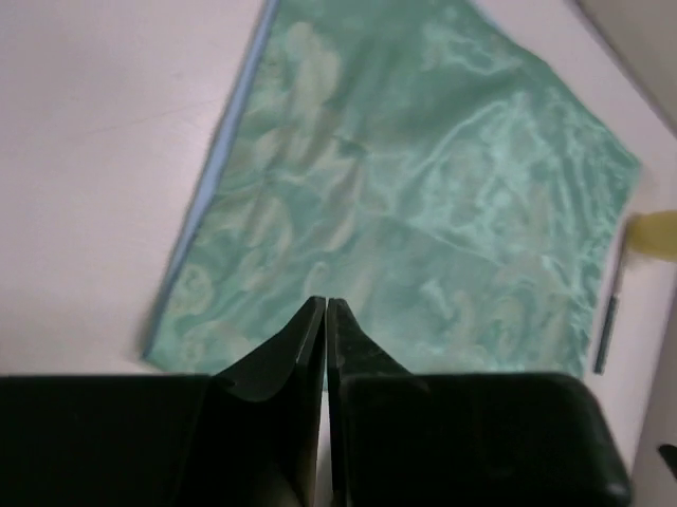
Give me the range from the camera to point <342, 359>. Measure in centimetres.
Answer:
8.7
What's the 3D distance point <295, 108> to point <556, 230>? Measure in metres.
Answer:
0.365
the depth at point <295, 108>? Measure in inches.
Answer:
12.0
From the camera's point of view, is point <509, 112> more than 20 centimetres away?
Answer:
yep
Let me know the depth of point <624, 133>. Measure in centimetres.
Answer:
57.7
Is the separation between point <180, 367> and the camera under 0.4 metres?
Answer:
yep
